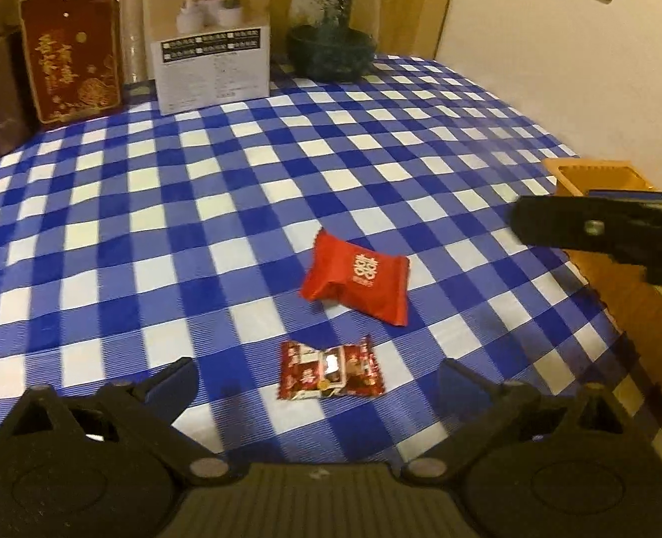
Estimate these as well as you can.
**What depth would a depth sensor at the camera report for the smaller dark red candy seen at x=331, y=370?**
approximately 7.5 inches

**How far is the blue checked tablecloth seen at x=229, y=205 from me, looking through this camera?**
approximately 10.8 inches

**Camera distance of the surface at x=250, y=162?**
approximately 12.4 inches

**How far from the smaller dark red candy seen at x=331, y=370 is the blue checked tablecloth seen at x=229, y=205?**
approximately 6.1 inches

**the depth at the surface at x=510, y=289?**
approximately 10.0 inches

